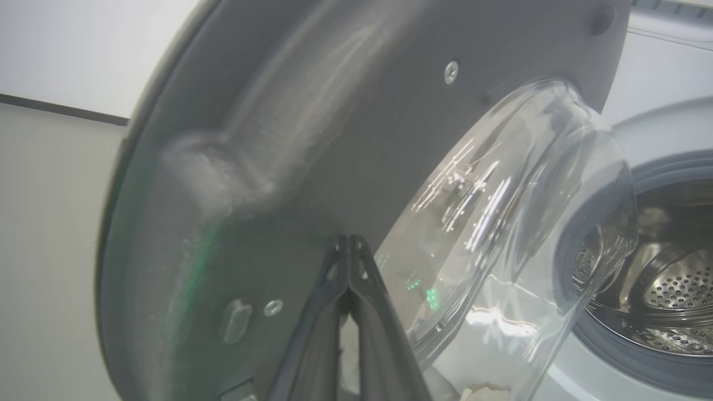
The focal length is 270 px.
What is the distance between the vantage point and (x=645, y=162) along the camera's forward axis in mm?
315

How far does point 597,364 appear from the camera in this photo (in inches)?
15.54

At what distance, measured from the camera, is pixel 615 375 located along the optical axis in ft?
1.248

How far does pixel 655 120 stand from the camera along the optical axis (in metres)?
0.300

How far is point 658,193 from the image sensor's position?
1.029 feet

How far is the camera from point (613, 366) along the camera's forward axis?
38.3cm

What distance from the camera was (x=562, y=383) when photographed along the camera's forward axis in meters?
0.425

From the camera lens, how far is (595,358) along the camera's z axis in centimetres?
39.8

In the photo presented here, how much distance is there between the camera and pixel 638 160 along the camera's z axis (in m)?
0.320
